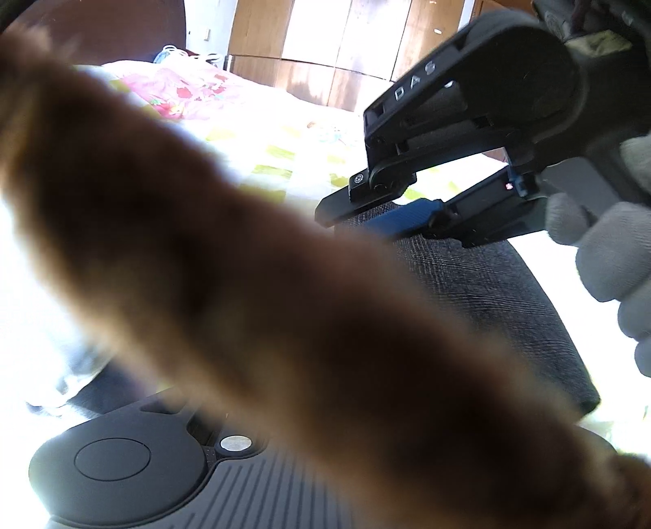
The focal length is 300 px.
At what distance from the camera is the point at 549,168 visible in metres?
0.089

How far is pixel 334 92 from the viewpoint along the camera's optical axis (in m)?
2.006

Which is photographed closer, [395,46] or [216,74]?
[216,74]

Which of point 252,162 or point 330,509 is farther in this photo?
point 252,162

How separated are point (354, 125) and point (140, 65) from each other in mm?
683

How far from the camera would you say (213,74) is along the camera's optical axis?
974 millimetres

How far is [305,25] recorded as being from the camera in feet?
5.392

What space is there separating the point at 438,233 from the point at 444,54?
11.0cm

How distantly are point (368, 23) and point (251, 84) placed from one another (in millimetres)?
1373

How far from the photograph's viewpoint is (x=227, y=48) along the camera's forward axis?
1.753 m

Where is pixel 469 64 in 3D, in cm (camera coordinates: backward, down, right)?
(-7.0, -6.8, 4.5)

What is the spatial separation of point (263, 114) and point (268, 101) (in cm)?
24.6

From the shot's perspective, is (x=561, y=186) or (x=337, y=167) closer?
(x=561, y=186)

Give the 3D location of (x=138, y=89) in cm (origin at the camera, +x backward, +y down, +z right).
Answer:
(-50.4, -44.6, -43.9)

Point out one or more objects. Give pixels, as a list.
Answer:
- blurred brown furry strip [244,285]

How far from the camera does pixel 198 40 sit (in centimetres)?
129.8

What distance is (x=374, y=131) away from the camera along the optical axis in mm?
105

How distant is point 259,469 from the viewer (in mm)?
47
